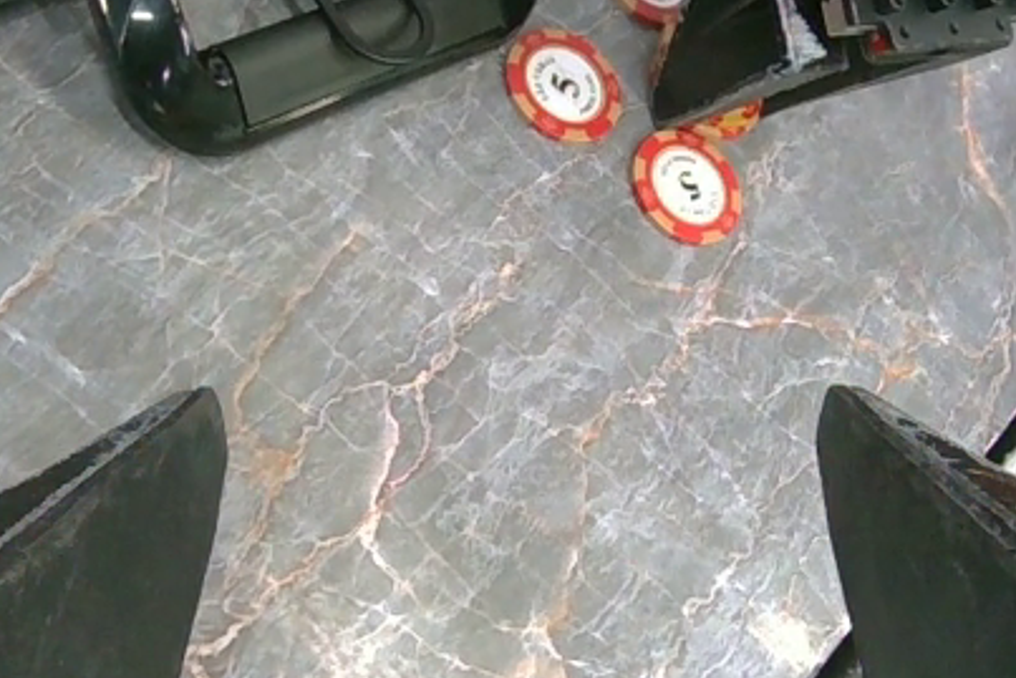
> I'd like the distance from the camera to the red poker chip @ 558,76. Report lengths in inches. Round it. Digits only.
13
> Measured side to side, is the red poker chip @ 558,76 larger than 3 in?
no
